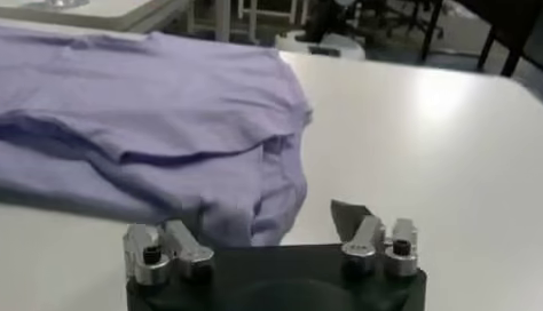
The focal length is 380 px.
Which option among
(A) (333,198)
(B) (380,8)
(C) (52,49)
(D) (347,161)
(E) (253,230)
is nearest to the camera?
(E) (253,230)

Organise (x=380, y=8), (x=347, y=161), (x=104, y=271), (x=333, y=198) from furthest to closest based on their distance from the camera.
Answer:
1. (x=380, y=8)
2. (x=347, y=161)
3. (x=333, y=198)
4. (x=104, y=271)

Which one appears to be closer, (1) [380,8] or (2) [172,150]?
(2) [172,150]

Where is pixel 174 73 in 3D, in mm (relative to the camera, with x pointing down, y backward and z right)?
(-96, -447, -114)

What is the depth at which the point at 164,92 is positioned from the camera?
40.3cm

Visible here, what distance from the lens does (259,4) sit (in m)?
4.175

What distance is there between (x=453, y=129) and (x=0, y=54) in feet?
1.719

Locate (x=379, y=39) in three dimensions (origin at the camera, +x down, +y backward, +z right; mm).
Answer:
(-1065, -3455, 993)

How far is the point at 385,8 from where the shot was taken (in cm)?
359.5

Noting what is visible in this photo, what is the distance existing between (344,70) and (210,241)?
0.335 meters

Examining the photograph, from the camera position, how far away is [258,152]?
0.317 m

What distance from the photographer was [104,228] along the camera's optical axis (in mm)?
245

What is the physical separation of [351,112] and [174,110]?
0.184 m

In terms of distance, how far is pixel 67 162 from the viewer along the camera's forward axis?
29.3 centimetres

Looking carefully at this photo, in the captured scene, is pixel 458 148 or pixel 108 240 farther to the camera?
pixel 458 148

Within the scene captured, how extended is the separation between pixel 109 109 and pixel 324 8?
2.123 metres

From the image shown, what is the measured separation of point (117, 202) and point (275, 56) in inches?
13.00

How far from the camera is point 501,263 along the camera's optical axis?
246mm

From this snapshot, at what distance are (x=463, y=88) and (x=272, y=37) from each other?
2.921m

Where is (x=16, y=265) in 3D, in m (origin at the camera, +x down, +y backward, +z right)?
(0.063, -0.217, -0.145)

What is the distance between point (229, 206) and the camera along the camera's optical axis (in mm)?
261

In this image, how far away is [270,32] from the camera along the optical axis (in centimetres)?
337.4

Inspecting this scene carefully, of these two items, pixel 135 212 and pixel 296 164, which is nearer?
pixel 135 212
